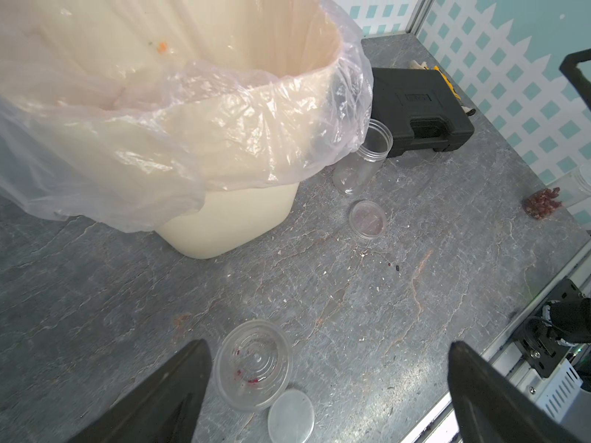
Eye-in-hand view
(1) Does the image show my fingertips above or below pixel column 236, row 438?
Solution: Above
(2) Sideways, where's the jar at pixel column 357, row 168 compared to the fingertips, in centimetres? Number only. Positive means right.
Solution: +4.7
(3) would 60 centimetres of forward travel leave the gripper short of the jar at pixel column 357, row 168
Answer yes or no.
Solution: No
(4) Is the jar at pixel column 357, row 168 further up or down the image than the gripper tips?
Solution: Up
